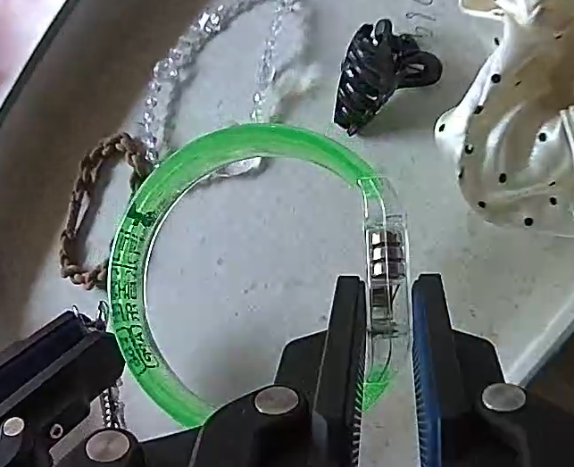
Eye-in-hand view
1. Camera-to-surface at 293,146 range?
Around 0.133 meters.
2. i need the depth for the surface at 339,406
Around 0.081 meters.
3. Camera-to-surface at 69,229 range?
Around 0.223 meters.
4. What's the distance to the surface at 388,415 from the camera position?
Around 0.169 meters.
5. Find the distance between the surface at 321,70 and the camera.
Around 0.180 meters.
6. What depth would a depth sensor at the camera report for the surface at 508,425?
Around 0.070 meters.
